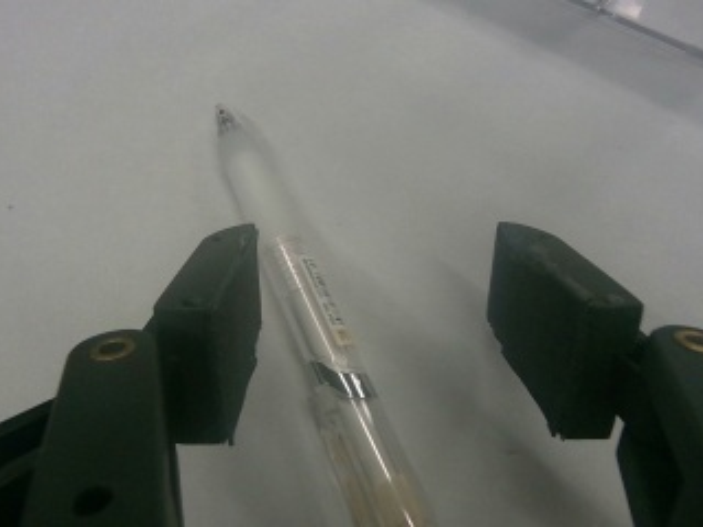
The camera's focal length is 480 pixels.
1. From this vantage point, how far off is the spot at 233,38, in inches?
Close to 6.5 in.
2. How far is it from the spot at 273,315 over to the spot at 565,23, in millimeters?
Just about 132 mm.
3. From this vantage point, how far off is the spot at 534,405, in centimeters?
10.5 cm or so.
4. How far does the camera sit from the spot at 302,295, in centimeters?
11.9 cm.
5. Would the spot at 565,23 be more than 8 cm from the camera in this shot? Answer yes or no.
Yes
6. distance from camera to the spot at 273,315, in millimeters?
Looks like 119 mm.
